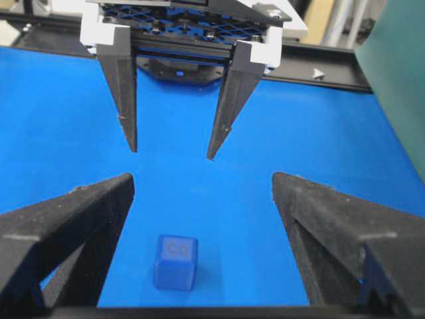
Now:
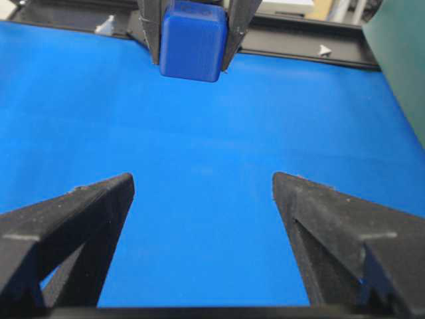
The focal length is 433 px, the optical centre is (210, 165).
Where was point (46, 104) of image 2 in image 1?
[48, 128]
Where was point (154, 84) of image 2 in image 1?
[152, 108]
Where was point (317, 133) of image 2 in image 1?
[312, 154]
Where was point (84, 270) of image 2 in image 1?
on the gripper
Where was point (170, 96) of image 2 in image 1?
[168, 119]
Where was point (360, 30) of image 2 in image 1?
[353, 54]
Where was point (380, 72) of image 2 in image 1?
[372, 94]
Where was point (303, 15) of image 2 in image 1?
[298, 40]
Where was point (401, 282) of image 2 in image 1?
on the gripper
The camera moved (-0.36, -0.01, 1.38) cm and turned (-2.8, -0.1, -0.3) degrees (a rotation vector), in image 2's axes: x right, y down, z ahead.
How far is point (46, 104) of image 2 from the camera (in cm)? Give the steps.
In image 1: (48, 128)
Lens distortion: small
Corrected for the turn = (48, 128) rotated by (2.8, 0.1, 0.3) degrees = (48, 106)
Shift in x = 48 - 46 = 2 px, too small to triangulate
Depth by eye ≈ 57.5 cm
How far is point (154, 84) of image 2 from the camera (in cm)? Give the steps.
In image 1: (152, 108)
Lens distortion: small
Corrected for the turn = (152, 108) rotated by (2.8, 0.1, 0.3) degrees = (153, 86)
Shift in y = 86 - 84 = 2 px, too small to triangulate
Depth by eye ≈ 65.2 cm
